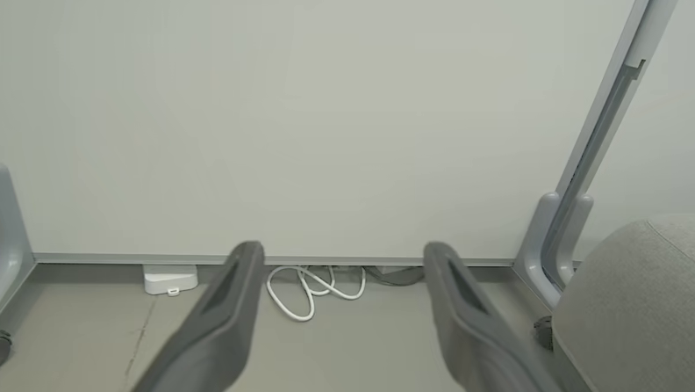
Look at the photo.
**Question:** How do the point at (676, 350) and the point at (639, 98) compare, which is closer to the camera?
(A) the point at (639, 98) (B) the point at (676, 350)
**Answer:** (B) the point at (676, 350)

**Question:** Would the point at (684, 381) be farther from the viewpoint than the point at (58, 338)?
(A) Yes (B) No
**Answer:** (B) No

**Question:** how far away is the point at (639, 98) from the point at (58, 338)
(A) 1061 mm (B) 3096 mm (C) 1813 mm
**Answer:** (A) 1061 mm

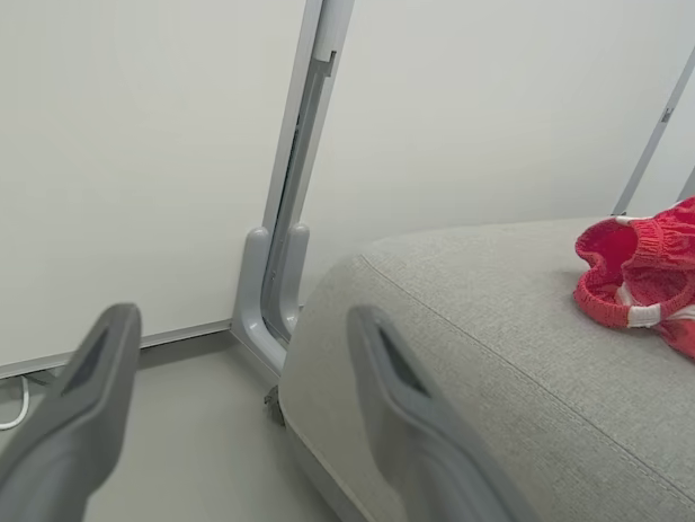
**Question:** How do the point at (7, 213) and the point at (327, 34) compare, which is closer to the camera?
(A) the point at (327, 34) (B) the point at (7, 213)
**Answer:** (B) the point at (7, 213)

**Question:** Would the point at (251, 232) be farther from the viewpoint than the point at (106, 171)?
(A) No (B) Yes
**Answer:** (B) Yes

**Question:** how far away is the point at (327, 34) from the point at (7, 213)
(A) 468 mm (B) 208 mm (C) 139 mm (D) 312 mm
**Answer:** (A) 468 mm

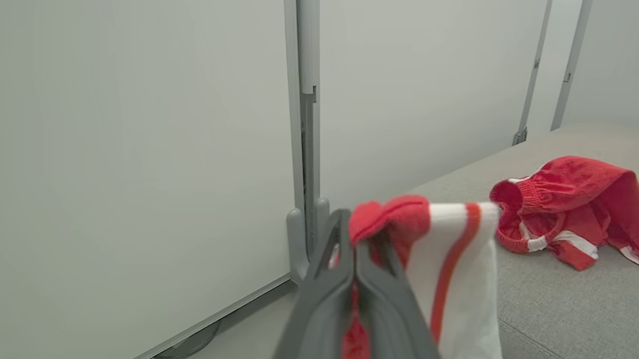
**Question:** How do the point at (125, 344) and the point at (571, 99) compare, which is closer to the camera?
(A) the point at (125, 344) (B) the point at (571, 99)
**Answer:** (A) the point at (125, 344)

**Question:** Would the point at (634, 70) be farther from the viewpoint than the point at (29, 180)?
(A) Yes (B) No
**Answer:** (A) Yes

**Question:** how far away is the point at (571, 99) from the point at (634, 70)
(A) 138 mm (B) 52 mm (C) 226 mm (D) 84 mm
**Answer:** (C) 226 mm

